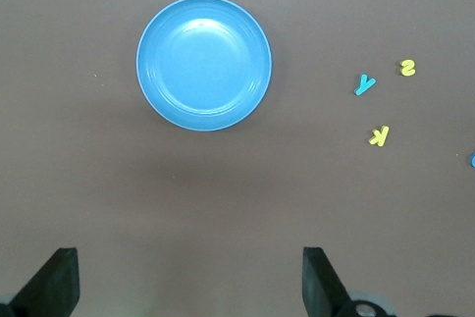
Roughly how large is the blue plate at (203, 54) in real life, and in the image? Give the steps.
True size: about 19.7 cm
Opposite edges: (156, 15), (251, 111)
Size in the image = sqrt((251 - 156)^2 + (111 - 15)^2) = 135 px
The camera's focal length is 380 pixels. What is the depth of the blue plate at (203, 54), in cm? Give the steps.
Distance from the camera = focal length * true size / size in the image = 380 * 19.7 / 135 = 55.5 cm
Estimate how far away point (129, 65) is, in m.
0.580
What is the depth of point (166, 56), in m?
0.568
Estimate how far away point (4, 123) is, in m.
0.602
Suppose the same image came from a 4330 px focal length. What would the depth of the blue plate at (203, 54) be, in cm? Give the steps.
Distance from the camera = focal length * true size / size in the image = 4330 * 19.7 / 135 = 631.9 cm
